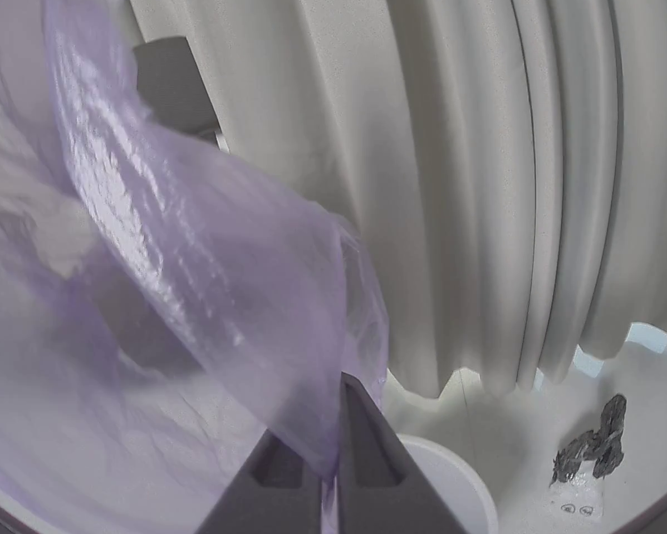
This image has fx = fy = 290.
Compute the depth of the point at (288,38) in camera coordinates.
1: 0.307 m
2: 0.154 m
1
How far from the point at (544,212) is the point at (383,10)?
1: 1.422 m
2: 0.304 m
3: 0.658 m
2
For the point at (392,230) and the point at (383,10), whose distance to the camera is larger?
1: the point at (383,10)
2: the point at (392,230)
2
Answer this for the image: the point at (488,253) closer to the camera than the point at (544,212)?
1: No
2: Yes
1
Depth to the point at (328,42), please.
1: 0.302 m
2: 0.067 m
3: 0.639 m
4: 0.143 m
1
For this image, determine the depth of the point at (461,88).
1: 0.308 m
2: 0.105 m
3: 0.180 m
1
